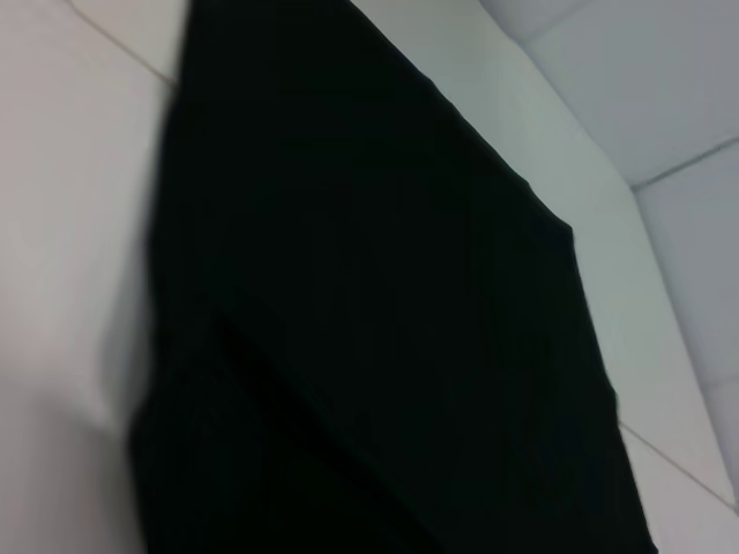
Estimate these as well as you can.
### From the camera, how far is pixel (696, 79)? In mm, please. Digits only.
1036

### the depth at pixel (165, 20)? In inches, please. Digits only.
14.7

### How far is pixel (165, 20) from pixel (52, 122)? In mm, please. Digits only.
117

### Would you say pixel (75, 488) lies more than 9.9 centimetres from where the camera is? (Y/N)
Y

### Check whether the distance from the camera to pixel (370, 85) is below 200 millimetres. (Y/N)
N

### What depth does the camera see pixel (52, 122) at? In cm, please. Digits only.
28.5

